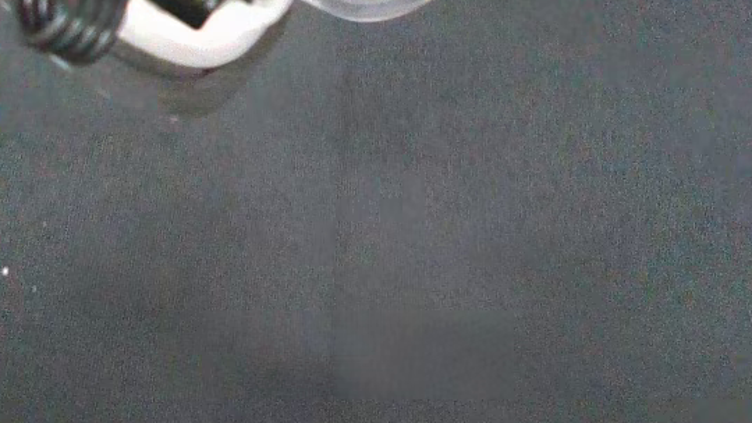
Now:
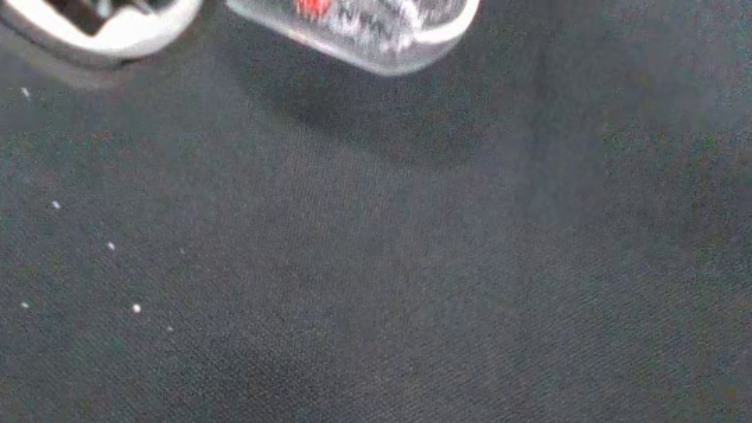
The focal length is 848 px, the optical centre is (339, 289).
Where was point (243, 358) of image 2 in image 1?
[101, 315]
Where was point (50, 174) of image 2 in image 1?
out of view
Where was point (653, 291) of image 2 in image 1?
[446, 254]
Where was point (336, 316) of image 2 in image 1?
[182, 280]
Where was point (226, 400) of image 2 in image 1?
[87, 350]
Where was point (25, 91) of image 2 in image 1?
out of view
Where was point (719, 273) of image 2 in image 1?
[498, 238]
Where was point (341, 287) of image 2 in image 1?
[187, 256]
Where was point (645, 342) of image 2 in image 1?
[438, 295]
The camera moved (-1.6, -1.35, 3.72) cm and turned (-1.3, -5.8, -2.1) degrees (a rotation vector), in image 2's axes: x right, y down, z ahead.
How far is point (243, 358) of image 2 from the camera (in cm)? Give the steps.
Same point in image 1: (101, 315)
Lens distortion: small
Corrected for the turn = (101, 315) rotated by (1.3, 5.8, 2.1) degrees = (191, 288)
Parallax in y = 288 − 358 = -70 px
Pixels from centre = 288 − 289 = -1 px
Depth = (focal length × move down − pixels from centre × move ahead) / parallax = (848 × (-1.35) − (-1) × 3.72) / (-70) = (-1144.8 − (-3.72)) / (-70) = -1141.08 / (-70) = 16.3 cm
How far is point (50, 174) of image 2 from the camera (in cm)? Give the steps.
Same point in image 1: out of view, so can't triangulate
Depth by eye ≈ 16.9 cm
